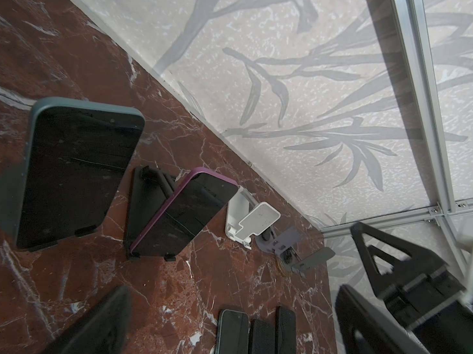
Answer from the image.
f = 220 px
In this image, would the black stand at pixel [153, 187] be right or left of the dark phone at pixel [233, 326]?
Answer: left
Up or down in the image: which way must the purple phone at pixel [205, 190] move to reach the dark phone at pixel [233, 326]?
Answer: down
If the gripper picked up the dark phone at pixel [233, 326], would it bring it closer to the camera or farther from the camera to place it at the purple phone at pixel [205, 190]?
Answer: closer
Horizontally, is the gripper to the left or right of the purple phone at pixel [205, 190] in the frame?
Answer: right
